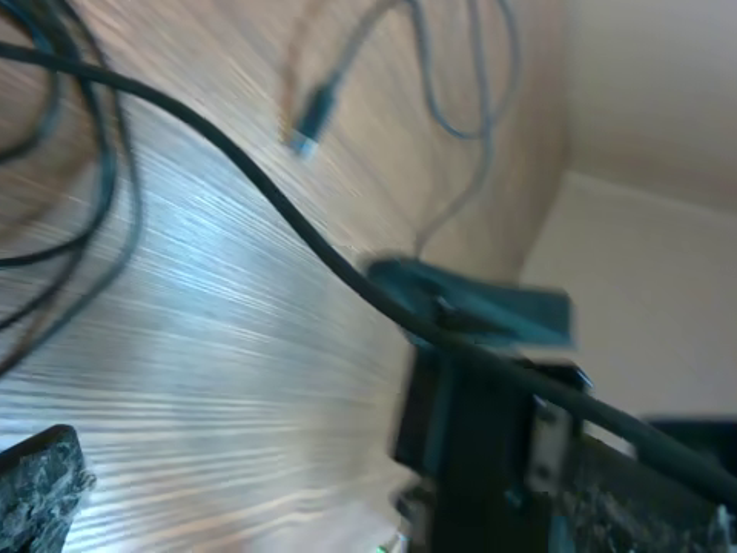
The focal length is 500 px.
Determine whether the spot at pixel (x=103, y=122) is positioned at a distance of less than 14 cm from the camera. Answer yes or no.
No.
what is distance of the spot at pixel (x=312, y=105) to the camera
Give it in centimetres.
Maybe 28.0 cm.
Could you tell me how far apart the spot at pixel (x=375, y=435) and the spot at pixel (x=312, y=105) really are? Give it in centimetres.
43.7 cm or so.
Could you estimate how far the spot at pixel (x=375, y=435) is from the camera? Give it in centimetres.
Depth: 60.5 cm.
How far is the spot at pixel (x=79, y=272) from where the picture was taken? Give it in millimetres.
That's 194 mm.
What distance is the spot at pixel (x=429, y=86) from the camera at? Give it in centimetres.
38.9 cm, roughly.
